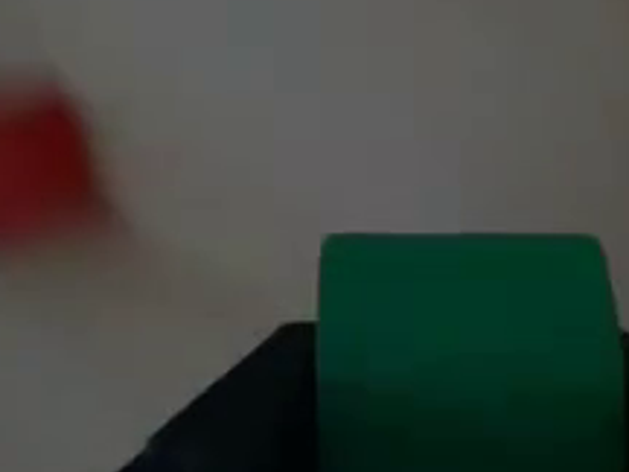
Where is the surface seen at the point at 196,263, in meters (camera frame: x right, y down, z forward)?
(-0.027, 0.006, 0.223)

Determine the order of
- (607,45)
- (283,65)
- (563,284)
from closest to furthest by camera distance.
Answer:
(563,284)
(607,45)
(283,65)

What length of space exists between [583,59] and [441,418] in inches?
4.75

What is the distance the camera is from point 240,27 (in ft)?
0.698

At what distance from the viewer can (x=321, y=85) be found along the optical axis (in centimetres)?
20.7

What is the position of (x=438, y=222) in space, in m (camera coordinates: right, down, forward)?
(0.027, -0.003, 0.201)

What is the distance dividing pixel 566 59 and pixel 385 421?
12.2cm

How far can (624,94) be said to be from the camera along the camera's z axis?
18.5 centimetres

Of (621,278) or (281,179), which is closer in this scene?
(621,278)

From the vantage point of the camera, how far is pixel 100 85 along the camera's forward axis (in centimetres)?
22.7

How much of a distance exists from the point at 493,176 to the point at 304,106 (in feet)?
0.146

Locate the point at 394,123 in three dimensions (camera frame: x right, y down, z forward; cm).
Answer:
(1.7, -2.4, 20.3)

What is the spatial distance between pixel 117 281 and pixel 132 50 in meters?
0.054

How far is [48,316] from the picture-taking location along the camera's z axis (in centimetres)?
23.9

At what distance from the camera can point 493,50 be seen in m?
0.193

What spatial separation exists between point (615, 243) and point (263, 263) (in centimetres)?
7.7

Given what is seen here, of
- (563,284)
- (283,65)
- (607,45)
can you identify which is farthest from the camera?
(283,65)

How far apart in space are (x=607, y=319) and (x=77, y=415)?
17.4cm

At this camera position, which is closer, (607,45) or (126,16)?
(607,45)

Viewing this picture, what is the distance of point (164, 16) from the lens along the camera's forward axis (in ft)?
0.719

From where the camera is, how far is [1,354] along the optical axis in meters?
0.245

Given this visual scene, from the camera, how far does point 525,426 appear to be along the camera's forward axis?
3.42 inches

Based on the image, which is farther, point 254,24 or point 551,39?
point 254,24
